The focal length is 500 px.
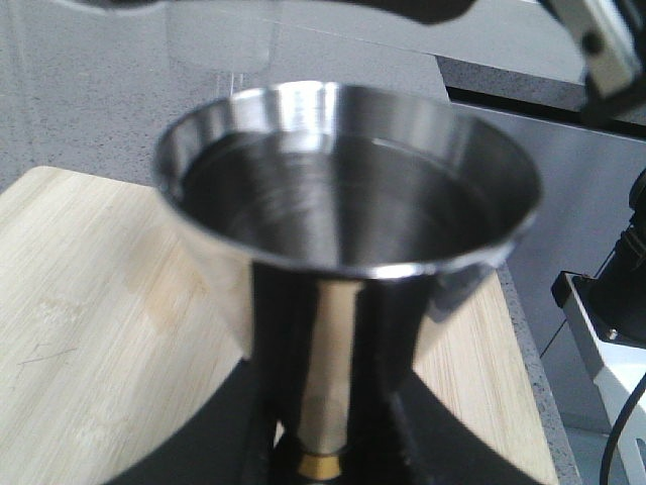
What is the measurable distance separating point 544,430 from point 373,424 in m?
0.18

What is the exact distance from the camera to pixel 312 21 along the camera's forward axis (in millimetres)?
722

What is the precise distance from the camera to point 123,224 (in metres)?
0.27

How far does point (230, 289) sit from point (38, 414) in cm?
15.6

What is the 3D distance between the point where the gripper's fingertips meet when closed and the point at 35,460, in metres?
0.12

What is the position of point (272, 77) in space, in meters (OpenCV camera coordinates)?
(-0.054, -0.152, 0.524)

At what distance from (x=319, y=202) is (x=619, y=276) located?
16.02 inches

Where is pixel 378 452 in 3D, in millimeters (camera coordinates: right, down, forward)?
(8, 32, 70)

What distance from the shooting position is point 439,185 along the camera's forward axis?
10.7 centimetres

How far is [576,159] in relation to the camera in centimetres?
78.3

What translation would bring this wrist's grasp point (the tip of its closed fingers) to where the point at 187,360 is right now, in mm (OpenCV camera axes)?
(-56, 24, 91)

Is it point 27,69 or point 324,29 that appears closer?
point 27,69

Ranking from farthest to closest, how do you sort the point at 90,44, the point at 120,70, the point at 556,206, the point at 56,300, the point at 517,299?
the point at 556,206, the point at 90,44, the point at 120,70, the point at 517,299, the point at 56,300

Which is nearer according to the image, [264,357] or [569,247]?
[264,357]

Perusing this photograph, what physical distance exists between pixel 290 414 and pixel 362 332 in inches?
0.86

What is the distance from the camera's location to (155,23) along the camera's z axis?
23.24 inches

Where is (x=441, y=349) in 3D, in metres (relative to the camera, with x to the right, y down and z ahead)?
(0.056, 0.060, 0.238)

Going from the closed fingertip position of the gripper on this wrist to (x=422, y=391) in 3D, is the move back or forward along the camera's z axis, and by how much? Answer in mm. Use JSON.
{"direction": "back", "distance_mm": 31}

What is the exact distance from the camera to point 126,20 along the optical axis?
578 millimetres

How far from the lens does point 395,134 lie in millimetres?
110

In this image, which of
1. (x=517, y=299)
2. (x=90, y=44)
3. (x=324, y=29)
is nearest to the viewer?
(x=517, y=299)

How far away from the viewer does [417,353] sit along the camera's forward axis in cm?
7.5

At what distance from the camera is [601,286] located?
0.45 meters

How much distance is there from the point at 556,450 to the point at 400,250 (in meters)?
0.16

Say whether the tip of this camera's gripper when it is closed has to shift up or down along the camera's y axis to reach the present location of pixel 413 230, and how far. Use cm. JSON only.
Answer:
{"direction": "up", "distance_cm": 3.1}

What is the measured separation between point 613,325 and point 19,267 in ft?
1.47
